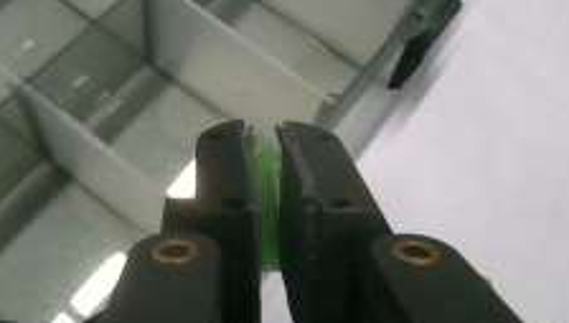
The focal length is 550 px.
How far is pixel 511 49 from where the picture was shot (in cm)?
22.6

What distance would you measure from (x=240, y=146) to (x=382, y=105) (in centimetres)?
11.0

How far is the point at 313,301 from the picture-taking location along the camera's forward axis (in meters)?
0.087

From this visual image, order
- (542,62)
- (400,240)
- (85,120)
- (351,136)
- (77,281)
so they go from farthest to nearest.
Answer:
(542,62), (351,136), (85,120), (77,281), (400,240)

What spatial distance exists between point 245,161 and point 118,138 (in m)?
0.092

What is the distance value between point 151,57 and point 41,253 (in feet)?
0.244

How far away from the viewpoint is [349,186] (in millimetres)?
90

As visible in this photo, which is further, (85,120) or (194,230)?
(85,120)

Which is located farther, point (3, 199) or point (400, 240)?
point (3, 199)

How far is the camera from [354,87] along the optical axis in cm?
15.1

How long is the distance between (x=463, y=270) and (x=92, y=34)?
4.54 inches

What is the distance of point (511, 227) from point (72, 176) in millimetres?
144

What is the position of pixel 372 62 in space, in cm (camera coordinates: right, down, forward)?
(2.3, -2.6, 15.6)

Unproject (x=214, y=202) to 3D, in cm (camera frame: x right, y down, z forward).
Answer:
(-1.1, 0.6, 8.5)

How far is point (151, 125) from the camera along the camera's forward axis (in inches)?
7.11

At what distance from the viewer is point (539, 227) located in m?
0.192

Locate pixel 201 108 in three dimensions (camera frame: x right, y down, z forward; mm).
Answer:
(-28, -18, 187)

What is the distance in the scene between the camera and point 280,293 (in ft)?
0.539

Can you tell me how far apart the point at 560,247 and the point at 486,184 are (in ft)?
0.103

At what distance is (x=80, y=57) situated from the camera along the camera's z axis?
0.149 m

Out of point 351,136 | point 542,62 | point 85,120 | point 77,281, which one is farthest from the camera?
point 542,62

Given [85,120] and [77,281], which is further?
[85,120]

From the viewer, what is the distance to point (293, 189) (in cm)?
9.6
